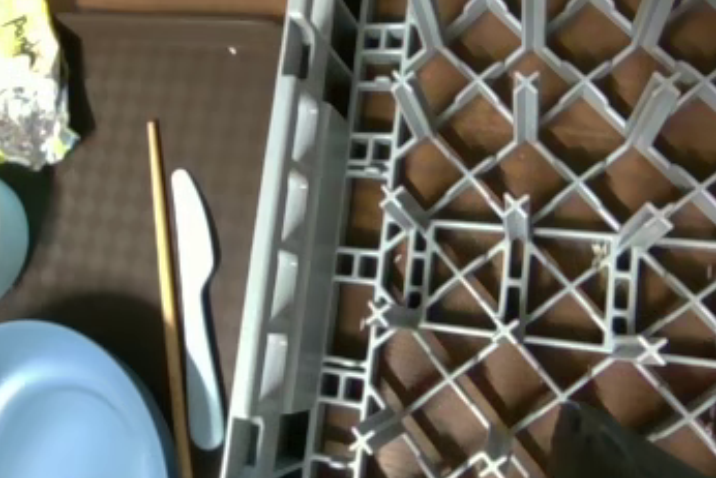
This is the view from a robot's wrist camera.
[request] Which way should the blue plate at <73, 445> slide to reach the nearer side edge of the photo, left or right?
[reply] Left.
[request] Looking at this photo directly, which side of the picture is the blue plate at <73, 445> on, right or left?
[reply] Left.
